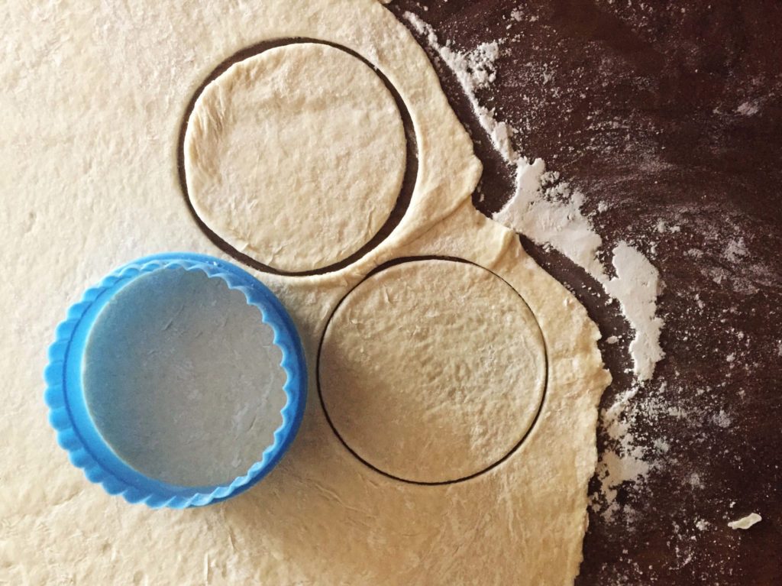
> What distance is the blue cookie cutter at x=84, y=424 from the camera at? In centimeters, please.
24.6 centimeters
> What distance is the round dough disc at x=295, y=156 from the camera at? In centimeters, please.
25.6 centimeters
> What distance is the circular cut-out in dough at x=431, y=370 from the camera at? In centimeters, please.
25.7 centimeters
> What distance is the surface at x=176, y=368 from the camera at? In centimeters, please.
25.1 centimeters
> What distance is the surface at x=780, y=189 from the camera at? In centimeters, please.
26.2 centimeters
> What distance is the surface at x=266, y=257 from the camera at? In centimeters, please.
25.6 centimeters
